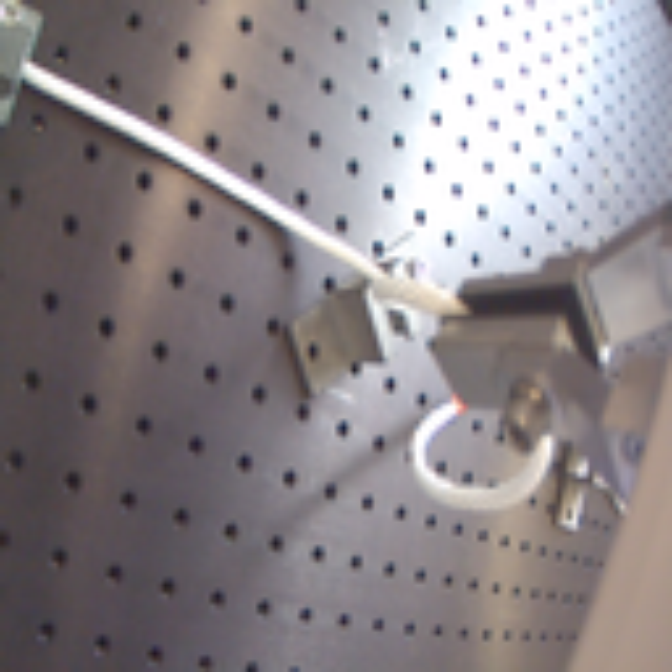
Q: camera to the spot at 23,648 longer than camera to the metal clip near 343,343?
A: nope
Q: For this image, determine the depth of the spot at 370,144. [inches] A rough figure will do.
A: 11 inches
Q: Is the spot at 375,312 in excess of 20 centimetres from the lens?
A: yep
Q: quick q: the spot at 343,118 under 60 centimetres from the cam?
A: yep
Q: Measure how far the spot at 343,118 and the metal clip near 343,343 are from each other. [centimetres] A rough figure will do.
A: 9 centimetres
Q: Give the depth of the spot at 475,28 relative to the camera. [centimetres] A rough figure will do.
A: 34 centimetres
